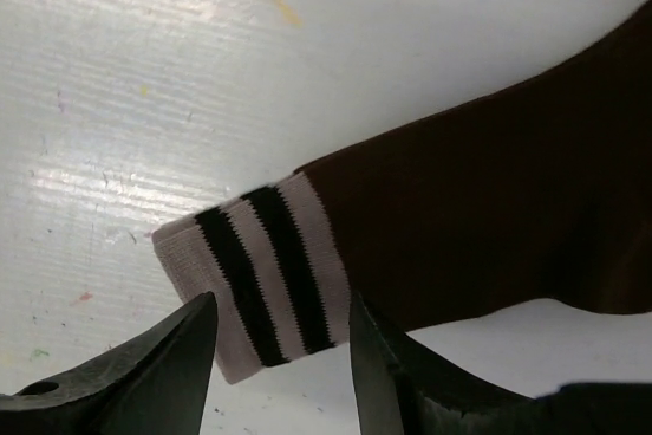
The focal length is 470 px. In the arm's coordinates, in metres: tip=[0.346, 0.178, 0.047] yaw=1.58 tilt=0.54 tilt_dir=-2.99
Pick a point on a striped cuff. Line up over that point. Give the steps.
Striped cuff: pixel (260, 250)
Spot straight below the gripper: (291, 272)
Offset right in the image ≈ -0.011 m
Offset up in the image ≈ 0.008 m
Image right, in the arm's axes = (cos(yaw), sin(yaw)) = (cos(1.58), sin(1.58)) = (-0.009, 1.000)
Image up, in the arm's axes = (-sin(yaw), cos(yaw)) = (-1.000, -0.009)
Move = offset right × image right + offset up × image up = -0.011 × (-0.009, 1.000) + 0.008 × (-1.000, -0.009) = (-0.008, -0.011) m
New position = tip + move = (0.346, 0.178) + (-0.008, -0.011) = (0.338, 0.167) m
Distance to move = √((-0.008)² + (-0.011)²) = 0.014 m
Lined up to begin with (within 0.02 m)? 0.014 < 0.02, so yes
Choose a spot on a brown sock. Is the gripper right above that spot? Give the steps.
Brown sock: pixel (522, 194)
Spot straight below the gripper: (291, 272)
Offset right in the image ≈ 0.081 m
Offset up in the image ≈ 0.030 m
Image right, in the arm's axes = (cos(yaw), sin(yaw)) = (cos(1.58), sin(1.58)) = (-0.009, 1.000)
Image up, in the arm's axes = (-sin(yaw), cos(yaw)) = (-1.000, -0.009)
Move = offset right × image right + offset up × image up = 0.081 × (-0.009, 1.000) + 0.030 × (-1.000, -0.009) = (-0.031, 0.081) m
New position = tip + move = (0.346, 0.178) + (-0.031, 0.081) = (0.315, 0.259) m
Distance to move = √((-0.031)² + 0.081²) = 0.087 m
Lined up (within 0.02 m)? 0.087 ≥ 0.02, so no
